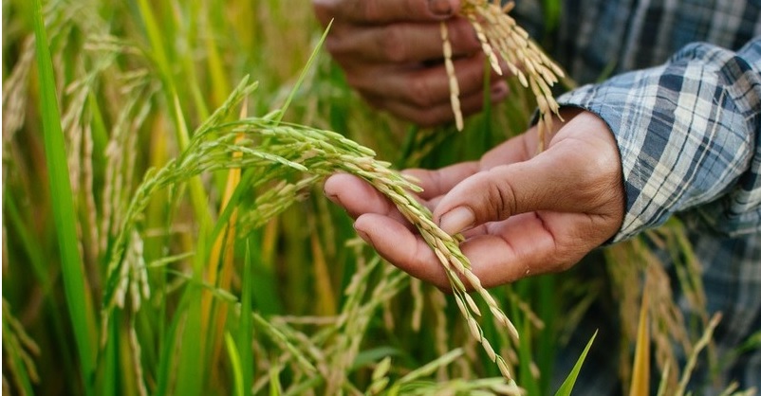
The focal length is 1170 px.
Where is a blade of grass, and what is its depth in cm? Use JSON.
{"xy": [304, 72], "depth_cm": 62.1}
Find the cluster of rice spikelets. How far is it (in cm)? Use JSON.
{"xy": [278, 169], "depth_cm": 62.8}
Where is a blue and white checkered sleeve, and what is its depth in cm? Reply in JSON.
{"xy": [687, 137], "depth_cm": 65.8}
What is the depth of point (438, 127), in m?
0.860
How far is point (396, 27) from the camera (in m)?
0.797
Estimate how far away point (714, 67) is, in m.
0.690
